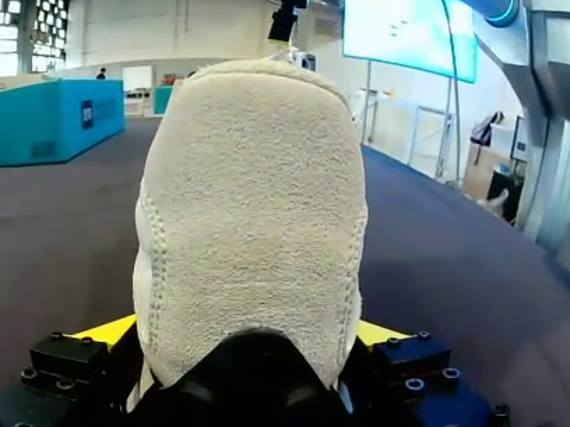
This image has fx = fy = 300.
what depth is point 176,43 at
5.37 m
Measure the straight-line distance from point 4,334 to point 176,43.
6.83 m
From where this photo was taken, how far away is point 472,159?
2.57 m
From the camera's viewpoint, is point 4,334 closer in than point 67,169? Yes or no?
yes
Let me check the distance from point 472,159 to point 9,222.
3.30 m
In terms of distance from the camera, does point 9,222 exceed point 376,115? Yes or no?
no
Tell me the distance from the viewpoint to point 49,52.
4.03 m
